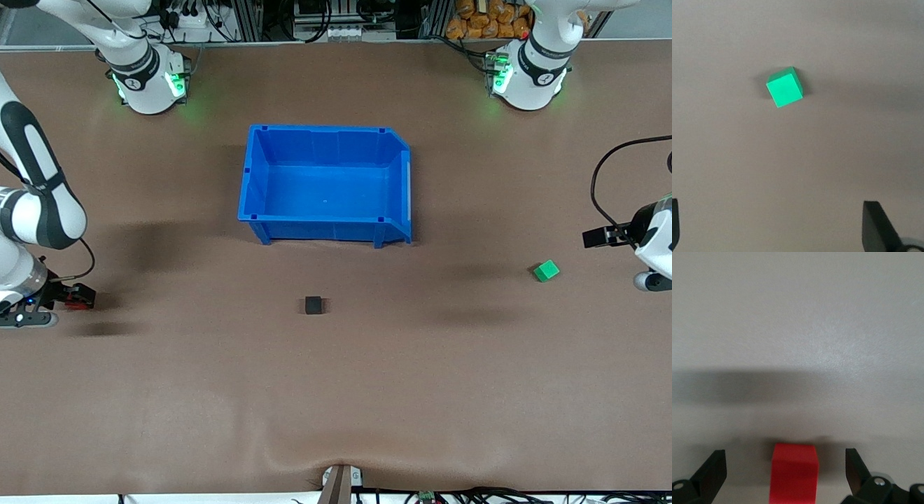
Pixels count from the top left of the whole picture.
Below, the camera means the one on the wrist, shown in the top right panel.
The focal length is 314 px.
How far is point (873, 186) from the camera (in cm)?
45.8
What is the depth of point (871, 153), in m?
0.439
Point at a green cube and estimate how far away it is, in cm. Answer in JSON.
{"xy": [785, 87], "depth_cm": 37.7}
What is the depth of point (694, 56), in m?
0.403
